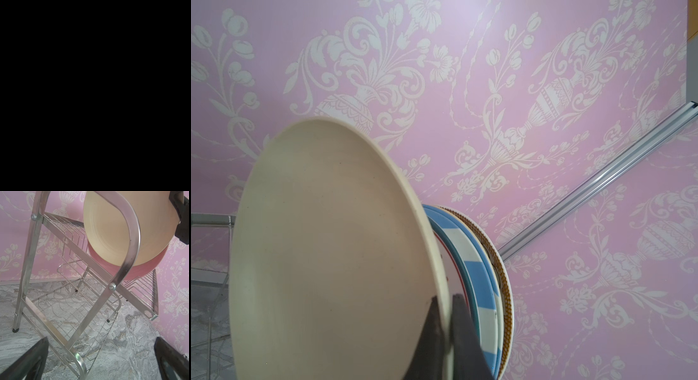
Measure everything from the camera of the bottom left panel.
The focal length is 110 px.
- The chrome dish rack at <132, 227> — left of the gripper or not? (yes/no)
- No.
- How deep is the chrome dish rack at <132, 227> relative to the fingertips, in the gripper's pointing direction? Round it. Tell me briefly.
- Still 3 in.
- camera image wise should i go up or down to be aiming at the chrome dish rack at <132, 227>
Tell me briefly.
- Up.
